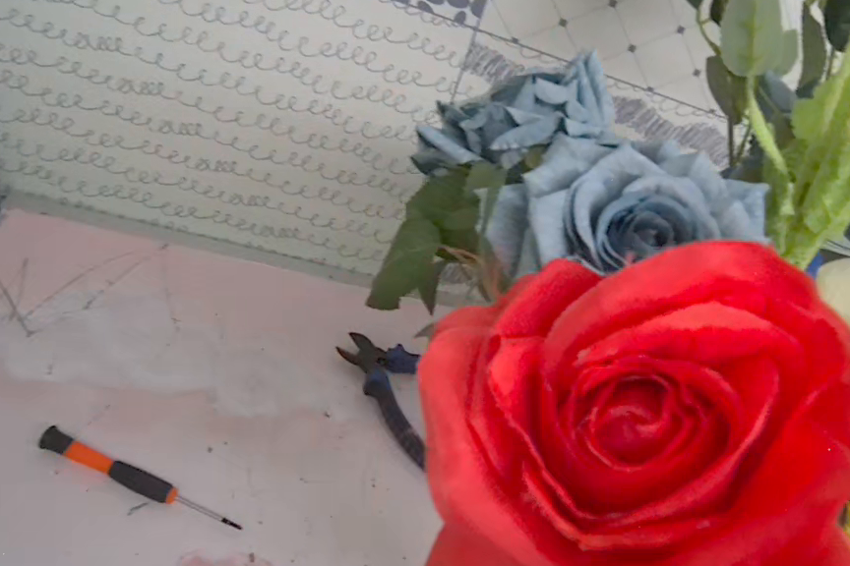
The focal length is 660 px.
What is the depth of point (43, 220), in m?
0.585
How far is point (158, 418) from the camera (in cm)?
49.7
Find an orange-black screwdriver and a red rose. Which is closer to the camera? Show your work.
Orange-black screwdriver: pixel (54, 441), depth ≈ 44.4 cm
Red rose: pixel (644, 404), depth ≈ 11.7 cm
Comparison: 11.7 < 44.4
Closer: red rose
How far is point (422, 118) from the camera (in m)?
0.615
